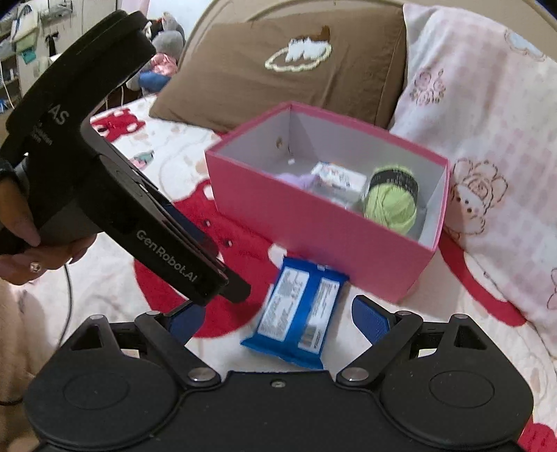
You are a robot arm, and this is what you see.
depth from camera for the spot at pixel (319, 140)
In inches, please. Roughly 16.6 inches.
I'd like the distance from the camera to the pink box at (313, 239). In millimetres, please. Roughly 291 millimetres.
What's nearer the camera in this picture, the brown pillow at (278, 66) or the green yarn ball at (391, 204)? The green yarn ball.
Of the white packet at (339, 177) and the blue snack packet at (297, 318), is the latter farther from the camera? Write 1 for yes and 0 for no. 0
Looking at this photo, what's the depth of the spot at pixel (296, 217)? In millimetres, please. Roughly 282 millimetres.
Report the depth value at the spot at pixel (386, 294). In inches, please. Roughly 10.9 inches.
